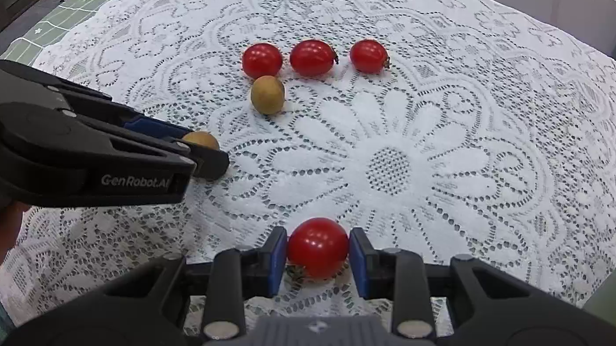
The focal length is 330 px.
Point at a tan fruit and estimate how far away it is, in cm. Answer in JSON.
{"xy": [269, 90], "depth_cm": 22.2}
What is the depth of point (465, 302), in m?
0.067
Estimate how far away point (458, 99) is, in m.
0.252
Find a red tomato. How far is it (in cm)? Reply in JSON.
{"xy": [317, 245], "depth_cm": 14.0}
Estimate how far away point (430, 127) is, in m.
0.233
